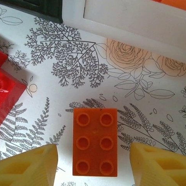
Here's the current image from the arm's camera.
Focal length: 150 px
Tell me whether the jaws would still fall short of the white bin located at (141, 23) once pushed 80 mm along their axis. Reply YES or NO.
NO
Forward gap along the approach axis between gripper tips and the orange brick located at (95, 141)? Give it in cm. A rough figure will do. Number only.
1
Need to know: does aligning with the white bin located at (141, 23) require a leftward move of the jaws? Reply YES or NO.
NO
